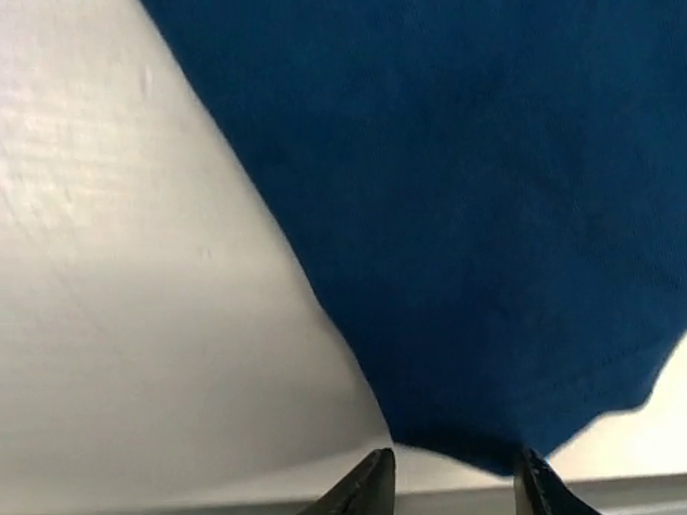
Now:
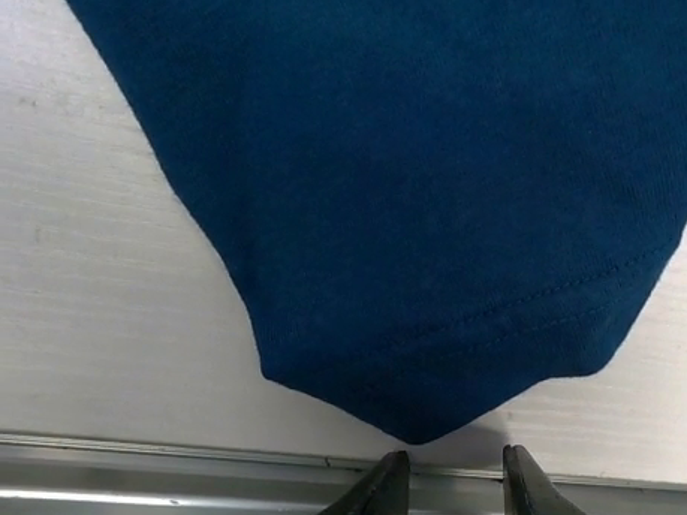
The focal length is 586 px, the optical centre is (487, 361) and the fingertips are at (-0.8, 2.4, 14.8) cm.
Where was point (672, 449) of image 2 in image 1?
out of view
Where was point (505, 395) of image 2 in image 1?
[568, 430]
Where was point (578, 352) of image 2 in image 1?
[630, 391]
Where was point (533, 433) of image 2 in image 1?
[576, 452]
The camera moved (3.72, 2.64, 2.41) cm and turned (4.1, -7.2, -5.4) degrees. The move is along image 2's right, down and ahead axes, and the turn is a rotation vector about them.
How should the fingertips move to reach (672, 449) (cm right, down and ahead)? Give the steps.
In image 1: out of view, so can't triangulate
Depth by eye ~ 16.2 cm
Right of the camera = (x - centre x) * depth / focal length = (672 - 487) * 16.2 / 586 = 5.1 cm
Down from the camera = (y - centre y) * depth / focal length = (449 - 361) * 16.2 / 586 = 2.4 cm
From the fingertips = (right, down, depth) - fingertips = (5.1, 2.4, 16.2) - (-0.8, 2.4, 14.8) = (5.9, 0.0, 1.4) cm
Between the fingers? no
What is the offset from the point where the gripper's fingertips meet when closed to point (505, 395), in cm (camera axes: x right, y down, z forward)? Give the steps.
In image 1: (568, 430)
Lens distortion: small
With the camera's turn undone = (568, 430) rotated by (-4.1, 7.2, 5.4) degrees = (637, 486)
Disparity in x = 637 - 505 = 132 px
Pixels from centre = 637 - 487 = 150 px
Depth = (focal length * move right - pixels from centre * move ahead) / disparity = (586 * 3.72 - 150 * 2.41) / 132 = (2179.92 - 361.5) / 132 = 1818.42 / 132 = 13.8 cm
Right of the camera = (x - centre x) * depth / focal length = (505 - 487) * 13.8 / 586 = 0.4 cm
Down from the camera = (y - centre y) * depth / focal length = (395 - 361) * 13.8 / 586 = 0.8 cm
From the fingertips = (right, down, depth) - fingertips = (0.4, 0.8, 13.8) - (-0.8, 2.4, 14.8) = (1.2, -1.6, -1.0) cm
Between the fingers? no
